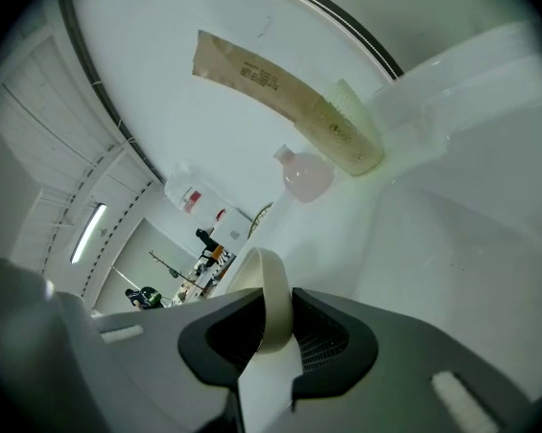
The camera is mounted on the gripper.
1. which one is more distant the point at 153,163 or the point at 157,170
(a) the point at 153,163
(b) the point at 157,170
(b) the point at 157,170
2. which one is more distant the point at 159,272 or the point at 292,215
(a) the point at 292,215
(b) the point at 159,272
(b) the point at 159,272
3. which one is more distant the point at 202,278 or the point at 218,164
(a) the point at 218,164
(b) the point at 202,278
(b) the point at 202,278
4. Camera-to-point at 245,170 range?
(a) 0.6 metres
(b) 0.4 metres
(a) 0.6 metres
5. Estimate the distance that separates the point at 292,215 and the point at 218,164.
(a) 0.4 metres
(b) 0.6 metres
(b) 0.6 metres
6. Could you work out the distance between the point at 159,272 and the point at 202,278?
(a) 0.2 metres
(b) 0.4 metres
(c) 0.7 metres
(d) 1.2 metres
(d) 1.2 metres
